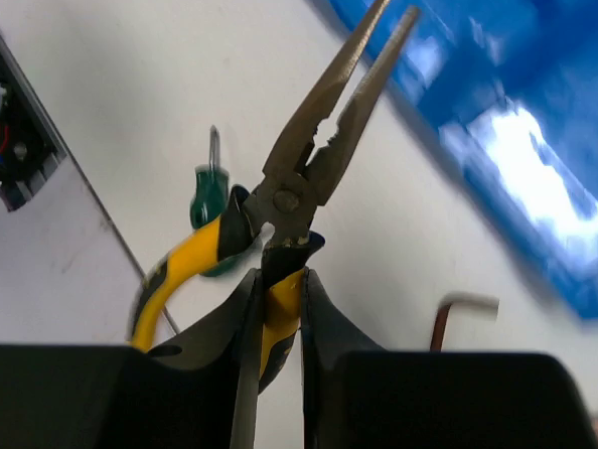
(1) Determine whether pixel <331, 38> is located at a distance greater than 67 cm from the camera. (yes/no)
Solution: No
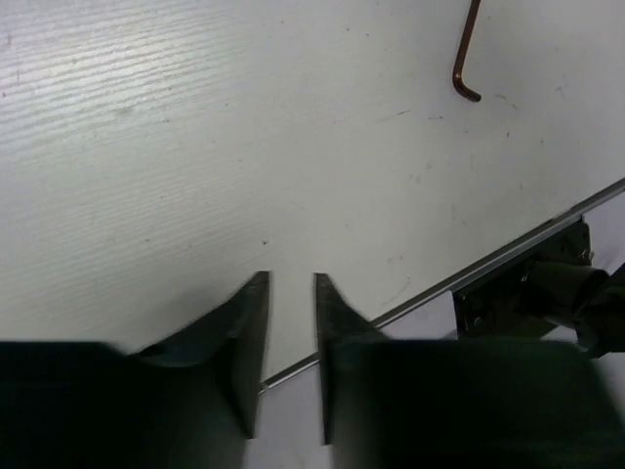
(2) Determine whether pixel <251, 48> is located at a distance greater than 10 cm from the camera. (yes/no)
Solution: Yes
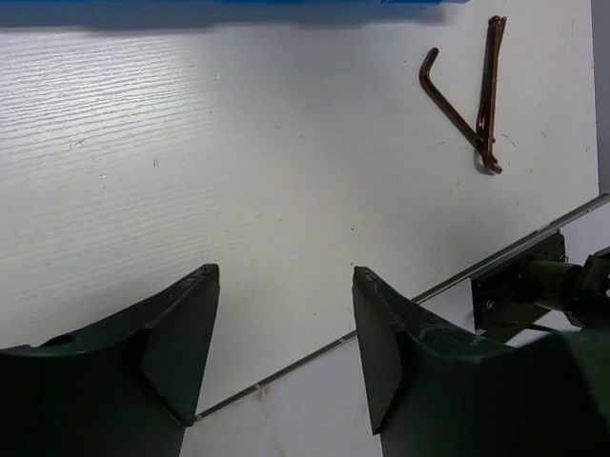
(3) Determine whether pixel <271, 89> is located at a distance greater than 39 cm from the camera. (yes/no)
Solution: No
